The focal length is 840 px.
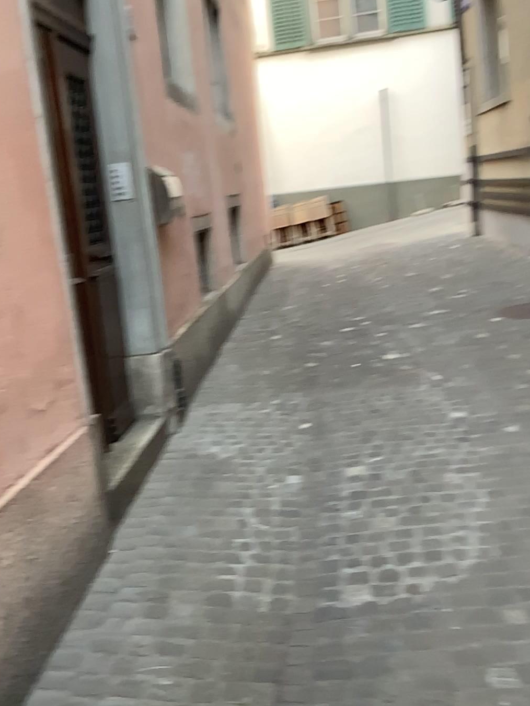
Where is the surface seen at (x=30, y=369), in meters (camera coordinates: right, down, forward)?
(-0.73, 0.05, 2.65)

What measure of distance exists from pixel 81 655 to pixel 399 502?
1.52 metres

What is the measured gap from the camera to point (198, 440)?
14.8ft

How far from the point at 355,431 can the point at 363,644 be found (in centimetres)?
198

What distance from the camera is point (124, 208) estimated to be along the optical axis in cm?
427

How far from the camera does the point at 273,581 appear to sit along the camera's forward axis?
3037mm

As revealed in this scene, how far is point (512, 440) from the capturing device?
4.10 metres

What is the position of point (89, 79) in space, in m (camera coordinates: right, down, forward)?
(-0.85, -1.33, 4.05)

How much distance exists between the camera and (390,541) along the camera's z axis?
3.24m

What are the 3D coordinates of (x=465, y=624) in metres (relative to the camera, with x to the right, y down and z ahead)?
(0.63, 0.85, 2.64)

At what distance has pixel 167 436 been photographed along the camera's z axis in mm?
4525

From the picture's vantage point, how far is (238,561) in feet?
10.5

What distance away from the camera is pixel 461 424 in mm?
4436

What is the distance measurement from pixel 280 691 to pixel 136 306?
2.43 metres

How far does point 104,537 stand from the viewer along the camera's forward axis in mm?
3311
